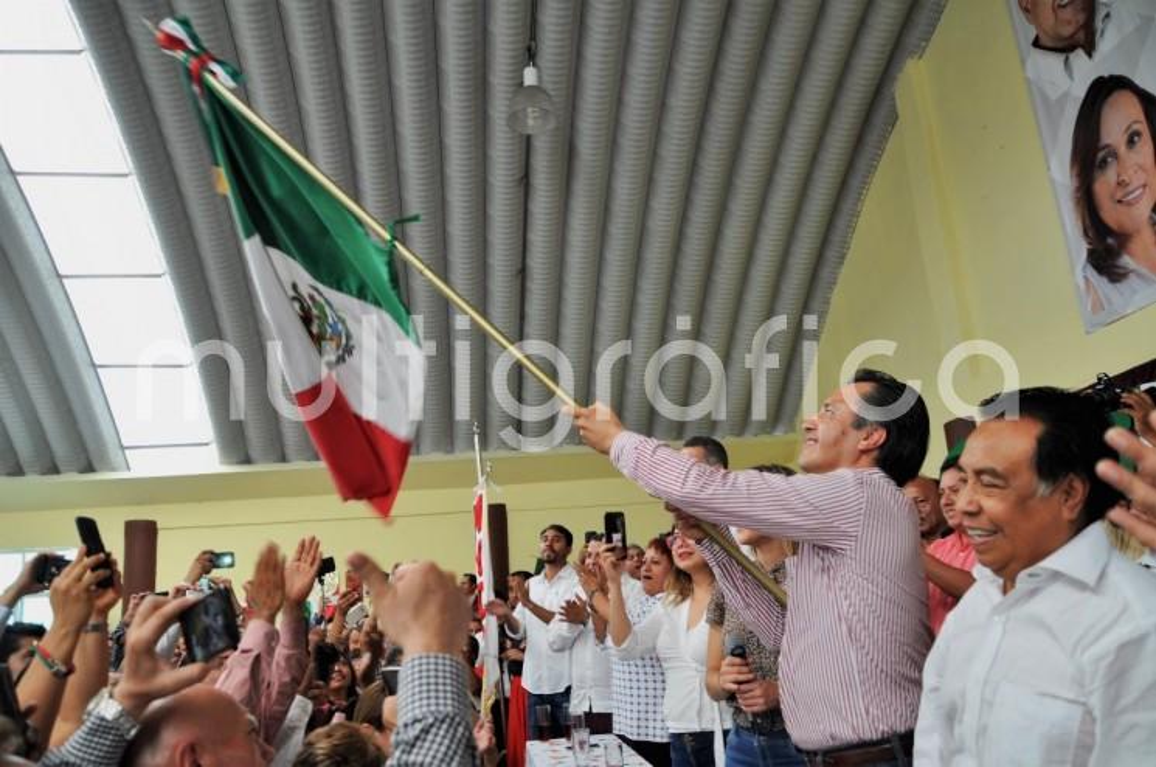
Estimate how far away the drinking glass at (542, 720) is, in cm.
509.2
